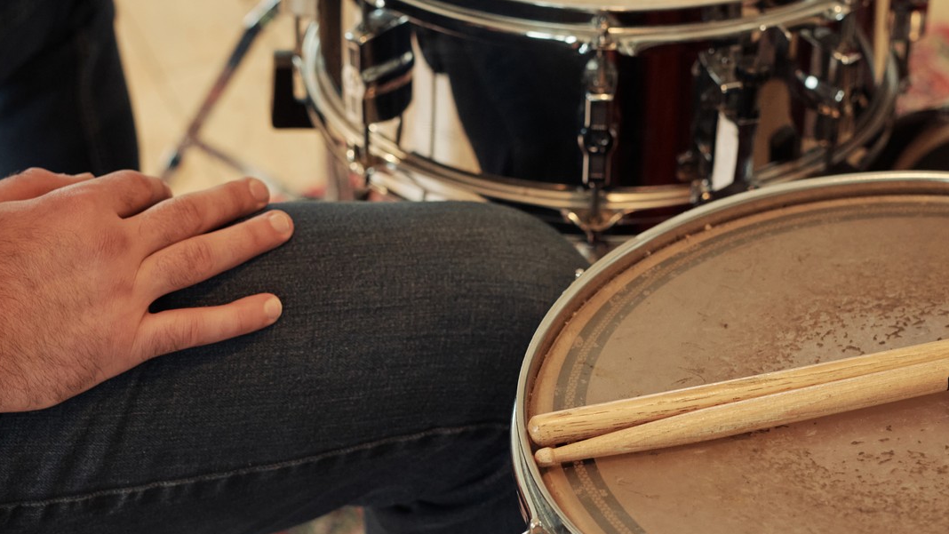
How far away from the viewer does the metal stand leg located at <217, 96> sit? About 71.0 inches.
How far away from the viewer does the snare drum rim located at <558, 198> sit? About 50.3 inches.
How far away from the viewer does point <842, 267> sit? About 42.6 inches.
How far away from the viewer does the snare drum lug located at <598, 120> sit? About 48.5 inches.
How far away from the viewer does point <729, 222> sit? About 43.8 inches.
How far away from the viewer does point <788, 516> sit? About 38.2 inches.
